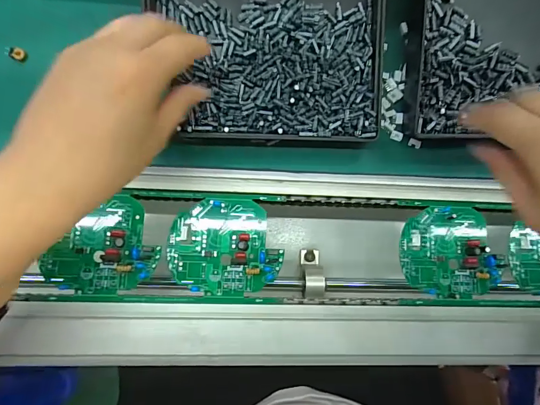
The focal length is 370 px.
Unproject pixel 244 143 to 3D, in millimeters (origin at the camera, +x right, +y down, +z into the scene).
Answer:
(-22, -52, 331)

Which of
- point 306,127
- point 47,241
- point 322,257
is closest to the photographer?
point 47,241

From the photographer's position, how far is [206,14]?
1.031ft

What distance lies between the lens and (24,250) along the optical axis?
213 millimetres

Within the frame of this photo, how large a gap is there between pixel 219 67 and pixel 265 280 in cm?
18.5

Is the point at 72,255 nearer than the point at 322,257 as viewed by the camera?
Yes

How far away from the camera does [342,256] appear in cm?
43.1

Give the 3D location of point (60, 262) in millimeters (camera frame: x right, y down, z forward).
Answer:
(-174, 50, 323)

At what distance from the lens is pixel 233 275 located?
328 millimetres

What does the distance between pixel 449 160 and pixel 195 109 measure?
0.22m

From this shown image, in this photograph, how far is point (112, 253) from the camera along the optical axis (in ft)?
1.05

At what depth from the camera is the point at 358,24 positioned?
317mm

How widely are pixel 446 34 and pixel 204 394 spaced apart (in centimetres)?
49.6

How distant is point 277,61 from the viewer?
1.032 ft

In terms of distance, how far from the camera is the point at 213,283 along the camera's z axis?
0.33 metres

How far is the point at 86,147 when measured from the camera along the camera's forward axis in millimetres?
212

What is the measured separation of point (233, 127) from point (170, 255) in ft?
0.40

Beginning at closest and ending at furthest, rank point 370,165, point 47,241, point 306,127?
point 47,241 < point 306,127 < point 370,165

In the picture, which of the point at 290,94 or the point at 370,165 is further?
the point at 370,165

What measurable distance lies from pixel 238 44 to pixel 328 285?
249 mm

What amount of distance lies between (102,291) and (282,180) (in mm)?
179

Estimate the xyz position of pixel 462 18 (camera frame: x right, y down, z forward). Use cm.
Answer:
(16.9, -16.1, 31.8)

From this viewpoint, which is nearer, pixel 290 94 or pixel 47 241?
pixel 47 241
